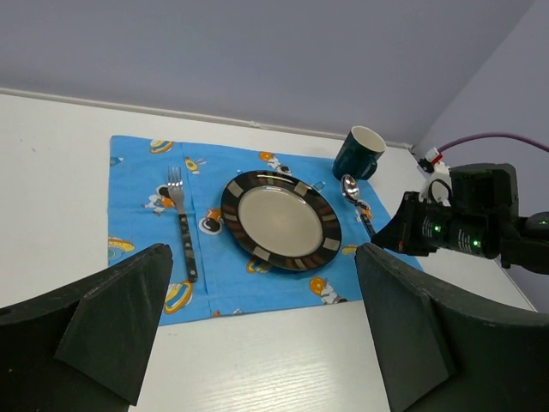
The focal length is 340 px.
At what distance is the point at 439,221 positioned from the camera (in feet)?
1.558

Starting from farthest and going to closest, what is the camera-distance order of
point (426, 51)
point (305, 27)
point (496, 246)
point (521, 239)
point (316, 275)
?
1. point (426, 51)
2. point (305, 27)
3. point (316, 275)
4. point (496, 246)
5. point (521, 239)

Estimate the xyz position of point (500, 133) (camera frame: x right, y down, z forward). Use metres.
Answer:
(0.556, -0.193, 0.826)

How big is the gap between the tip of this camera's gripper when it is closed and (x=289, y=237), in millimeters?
427

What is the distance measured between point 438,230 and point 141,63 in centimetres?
59.5

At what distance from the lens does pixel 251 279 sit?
0.497 meters

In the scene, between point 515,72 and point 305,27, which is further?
point 515,72

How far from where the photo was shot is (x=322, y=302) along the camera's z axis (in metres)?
0.519

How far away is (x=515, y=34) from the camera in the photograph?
0.800 m

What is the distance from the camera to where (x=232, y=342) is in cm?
42.7

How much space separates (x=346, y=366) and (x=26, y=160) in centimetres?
55.2

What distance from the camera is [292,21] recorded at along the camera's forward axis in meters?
0.647

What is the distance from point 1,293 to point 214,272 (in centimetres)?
24.5

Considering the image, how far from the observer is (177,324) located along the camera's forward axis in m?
0.416

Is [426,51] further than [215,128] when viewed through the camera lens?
Yes

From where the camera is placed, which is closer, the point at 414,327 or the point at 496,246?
the point at 414,327

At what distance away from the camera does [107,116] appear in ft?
2.048

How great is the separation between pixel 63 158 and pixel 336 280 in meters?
0.479

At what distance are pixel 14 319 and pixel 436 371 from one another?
92 millimetres

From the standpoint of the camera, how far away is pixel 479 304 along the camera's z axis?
78 mm

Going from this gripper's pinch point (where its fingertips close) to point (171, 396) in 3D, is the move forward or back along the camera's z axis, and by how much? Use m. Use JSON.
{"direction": "forward", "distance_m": 0.213}

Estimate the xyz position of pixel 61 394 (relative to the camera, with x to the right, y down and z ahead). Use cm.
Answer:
(-4.9, 4.2, 7.6)

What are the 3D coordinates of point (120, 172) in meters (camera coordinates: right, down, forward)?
(-0.255, -0.063, 0.544)

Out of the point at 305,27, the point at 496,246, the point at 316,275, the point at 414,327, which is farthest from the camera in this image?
the point at 305,27

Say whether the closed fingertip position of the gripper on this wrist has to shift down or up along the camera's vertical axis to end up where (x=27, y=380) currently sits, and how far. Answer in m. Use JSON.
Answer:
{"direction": "down", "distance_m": 0.017}

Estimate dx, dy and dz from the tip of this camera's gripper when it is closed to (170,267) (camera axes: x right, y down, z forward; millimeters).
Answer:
(-42, 9, 0)
